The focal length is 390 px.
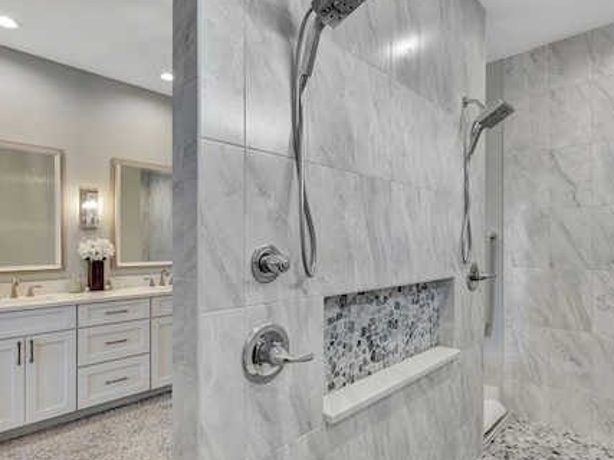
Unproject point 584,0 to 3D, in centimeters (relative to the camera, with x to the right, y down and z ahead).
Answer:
(167, -137, 239)

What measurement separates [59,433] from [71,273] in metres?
1.26

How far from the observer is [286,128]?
3.93 ft

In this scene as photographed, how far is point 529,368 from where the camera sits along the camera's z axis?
9.43ft

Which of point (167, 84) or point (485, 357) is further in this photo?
point (167, 84)

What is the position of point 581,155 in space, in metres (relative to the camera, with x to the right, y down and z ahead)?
(1.90, -0.51, 2.72)

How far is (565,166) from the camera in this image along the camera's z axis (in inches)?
109

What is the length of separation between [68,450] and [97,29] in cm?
283

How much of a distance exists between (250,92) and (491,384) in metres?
2.98

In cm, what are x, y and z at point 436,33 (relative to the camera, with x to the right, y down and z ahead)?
(64, -97, 198)

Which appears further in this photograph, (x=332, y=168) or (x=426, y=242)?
(x=426, y=242)

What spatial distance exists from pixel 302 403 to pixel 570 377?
2.44 metres

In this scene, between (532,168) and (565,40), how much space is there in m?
0.91

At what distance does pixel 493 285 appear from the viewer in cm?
305

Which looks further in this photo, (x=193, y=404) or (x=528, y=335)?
(x=528, y=335)

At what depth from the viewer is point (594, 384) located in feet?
8.53

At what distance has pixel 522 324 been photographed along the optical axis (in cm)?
293

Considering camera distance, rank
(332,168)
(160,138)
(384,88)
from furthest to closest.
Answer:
(160,138) → (384,88) → (332,168)

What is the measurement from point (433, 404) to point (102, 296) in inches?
98.5

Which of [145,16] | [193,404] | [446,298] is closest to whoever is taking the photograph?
[193,404]

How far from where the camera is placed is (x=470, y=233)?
87.3 inches

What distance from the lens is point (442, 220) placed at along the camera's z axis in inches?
78.0

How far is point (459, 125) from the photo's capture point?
215cm
